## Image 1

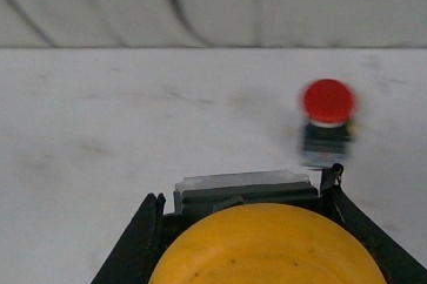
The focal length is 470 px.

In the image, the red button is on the right.
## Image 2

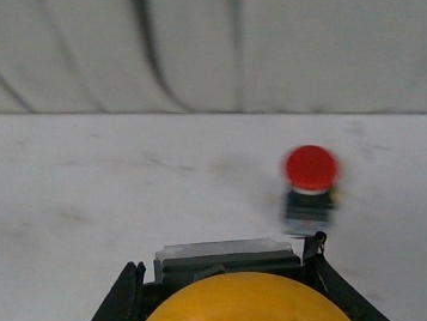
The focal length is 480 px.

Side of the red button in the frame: right.
